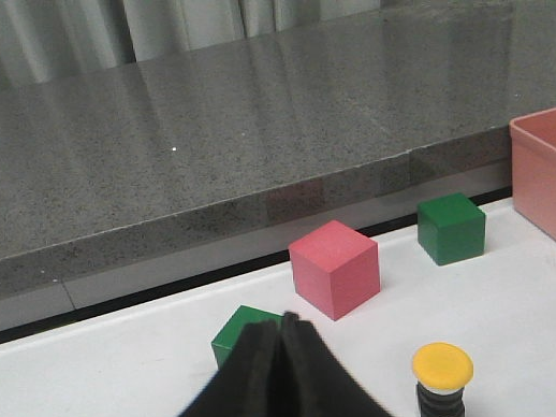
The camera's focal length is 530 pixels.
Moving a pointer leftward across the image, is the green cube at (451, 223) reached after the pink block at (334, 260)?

No

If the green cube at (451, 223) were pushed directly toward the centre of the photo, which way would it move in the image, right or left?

Left

